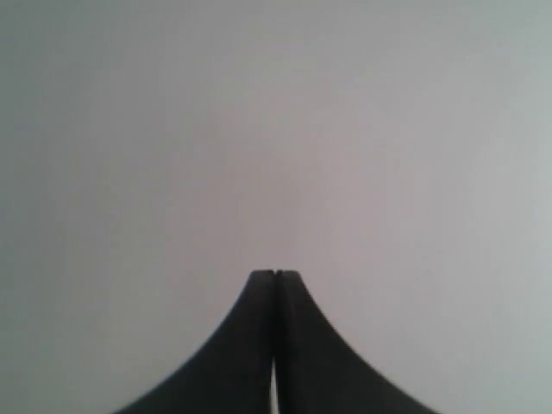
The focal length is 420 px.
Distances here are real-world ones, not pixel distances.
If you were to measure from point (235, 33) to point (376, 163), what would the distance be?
0.16m

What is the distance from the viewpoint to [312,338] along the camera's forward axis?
8.1 cm

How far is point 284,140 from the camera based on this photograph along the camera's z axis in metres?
0.36

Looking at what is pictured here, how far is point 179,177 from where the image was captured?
0.36 meters

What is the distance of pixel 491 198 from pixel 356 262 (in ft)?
0.42

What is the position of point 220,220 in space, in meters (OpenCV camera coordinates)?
(-0.045, 0.027, 0.356)

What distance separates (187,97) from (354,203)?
0.17 meters

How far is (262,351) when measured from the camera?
79mm

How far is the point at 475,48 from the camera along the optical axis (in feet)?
1.20

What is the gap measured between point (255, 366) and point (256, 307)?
0.02 m

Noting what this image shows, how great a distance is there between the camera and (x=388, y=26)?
364 millimetres

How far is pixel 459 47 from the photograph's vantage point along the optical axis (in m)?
0.37

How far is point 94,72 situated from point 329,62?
19.7 centimetres

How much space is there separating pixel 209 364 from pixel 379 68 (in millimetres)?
334

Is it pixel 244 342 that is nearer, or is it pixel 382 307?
pixel 244 342

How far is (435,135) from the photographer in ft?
1.19

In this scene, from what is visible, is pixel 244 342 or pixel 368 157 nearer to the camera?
pixel 244 342

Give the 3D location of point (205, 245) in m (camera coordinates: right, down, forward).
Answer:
(-0.058, 0.048, 0.356)

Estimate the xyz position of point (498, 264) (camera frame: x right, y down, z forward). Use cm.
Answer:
(18.9, 6.5, 36.3)

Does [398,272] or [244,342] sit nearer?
[244,342]

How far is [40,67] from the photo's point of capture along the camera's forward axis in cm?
35.8
